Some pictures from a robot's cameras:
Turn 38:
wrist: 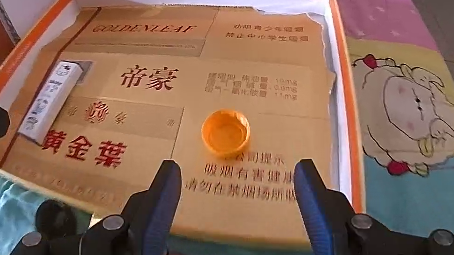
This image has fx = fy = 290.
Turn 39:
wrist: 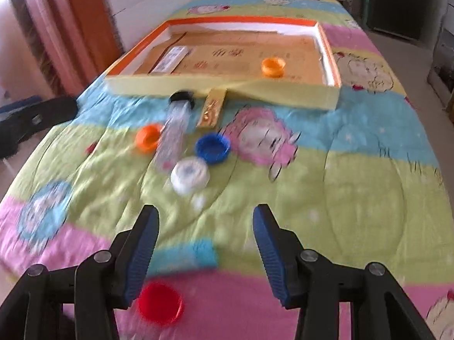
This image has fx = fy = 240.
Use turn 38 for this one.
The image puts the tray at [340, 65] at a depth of 8.0 in.
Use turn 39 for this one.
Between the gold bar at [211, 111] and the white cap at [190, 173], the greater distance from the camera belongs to the gold bar.
